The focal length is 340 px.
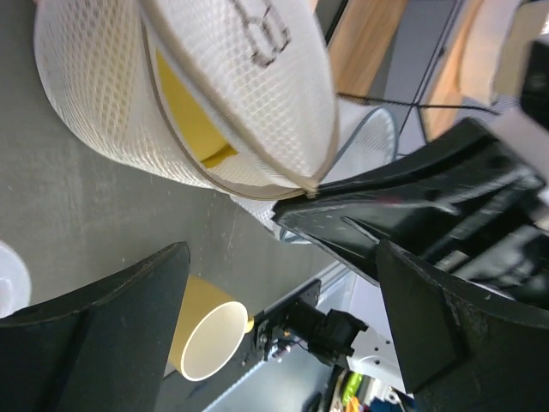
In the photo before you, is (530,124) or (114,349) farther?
(530,124)

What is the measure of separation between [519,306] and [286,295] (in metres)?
0.567

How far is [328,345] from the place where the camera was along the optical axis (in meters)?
0.544

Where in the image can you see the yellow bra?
(184,120)

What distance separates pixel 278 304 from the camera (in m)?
0.605

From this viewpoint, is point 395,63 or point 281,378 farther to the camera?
point 281,378

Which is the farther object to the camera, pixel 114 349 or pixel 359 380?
pixel 359 380

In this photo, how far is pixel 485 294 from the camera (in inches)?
3.37

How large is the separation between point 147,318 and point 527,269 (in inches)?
8.37

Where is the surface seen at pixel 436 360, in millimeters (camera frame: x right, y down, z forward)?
(43, 42, 91)

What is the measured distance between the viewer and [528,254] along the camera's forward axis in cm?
19.4

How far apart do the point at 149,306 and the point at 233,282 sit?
0.385 metres

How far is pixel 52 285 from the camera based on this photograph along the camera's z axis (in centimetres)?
27.8

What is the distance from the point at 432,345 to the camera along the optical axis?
0.092 meters

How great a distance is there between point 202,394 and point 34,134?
0.433 m

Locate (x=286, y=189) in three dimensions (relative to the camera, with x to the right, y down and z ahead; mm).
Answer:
(4, -9, 172)

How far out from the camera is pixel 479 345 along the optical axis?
7.0cm

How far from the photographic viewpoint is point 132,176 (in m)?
0.303
